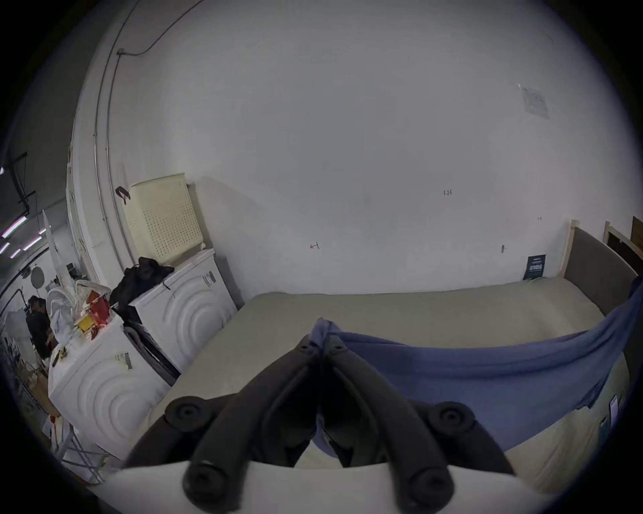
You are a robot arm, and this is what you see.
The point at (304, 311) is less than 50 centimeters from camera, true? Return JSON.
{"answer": false}
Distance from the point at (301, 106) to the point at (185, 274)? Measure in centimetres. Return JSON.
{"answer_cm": 96.4}
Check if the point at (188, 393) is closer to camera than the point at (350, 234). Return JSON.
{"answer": true}
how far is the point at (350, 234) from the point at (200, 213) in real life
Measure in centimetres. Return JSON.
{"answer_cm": 95.8}
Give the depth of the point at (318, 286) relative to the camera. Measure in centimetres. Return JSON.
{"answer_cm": 103.7}
